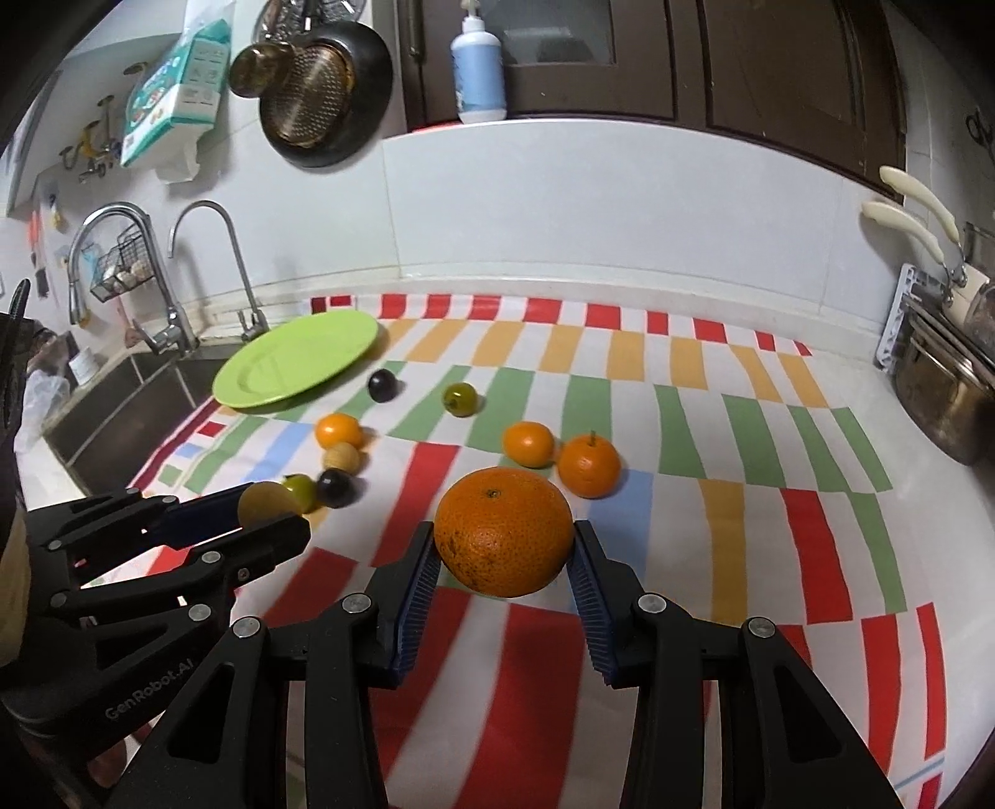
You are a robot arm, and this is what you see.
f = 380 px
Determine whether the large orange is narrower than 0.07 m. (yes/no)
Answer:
yes
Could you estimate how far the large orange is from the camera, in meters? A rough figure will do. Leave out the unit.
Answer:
0.10
